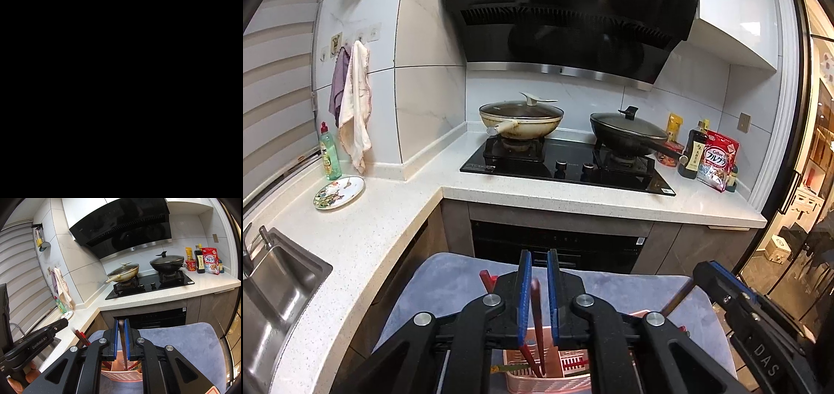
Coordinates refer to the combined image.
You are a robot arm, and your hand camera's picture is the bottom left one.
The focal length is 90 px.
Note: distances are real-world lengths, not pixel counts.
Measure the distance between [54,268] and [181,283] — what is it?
1099 mm

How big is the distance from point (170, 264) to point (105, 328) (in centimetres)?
76.3

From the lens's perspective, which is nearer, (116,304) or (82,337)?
(82,337)

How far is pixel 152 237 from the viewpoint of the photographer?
2.484ft

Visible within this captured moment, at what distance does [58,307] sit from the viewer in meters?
0.874

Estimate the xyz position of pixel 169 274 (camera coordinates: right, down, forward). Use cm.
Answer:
(42.7, -22.3, 72.9)

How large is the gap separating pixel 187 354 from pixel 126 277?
0.696m

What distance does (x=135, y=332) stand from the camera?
93 mm

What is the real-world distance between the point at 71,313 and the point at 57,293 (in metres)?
0.251

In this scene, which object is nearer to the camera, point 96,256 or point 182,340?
point 182,340

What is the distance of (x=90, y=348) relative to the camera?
0.217 ft

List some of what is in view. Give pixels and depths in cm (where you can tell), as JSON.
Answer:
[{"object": "pink slotted basket", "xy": [120, 376], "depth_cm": 19.8}, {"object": "brown chopstick", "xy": [123, 341]}]

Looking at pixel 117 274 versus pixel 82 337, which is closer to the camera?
pixel 82 337

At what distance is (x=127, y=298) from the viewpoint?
0.704 meters

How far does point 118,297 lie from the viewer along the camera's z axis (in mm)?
773

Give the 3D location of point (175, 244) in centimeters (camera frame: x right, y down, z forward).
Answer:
(61.2, -62.1, 78.5)

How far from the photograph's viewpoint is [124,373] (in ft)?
0.588

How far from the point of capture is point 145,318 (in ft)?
2.263
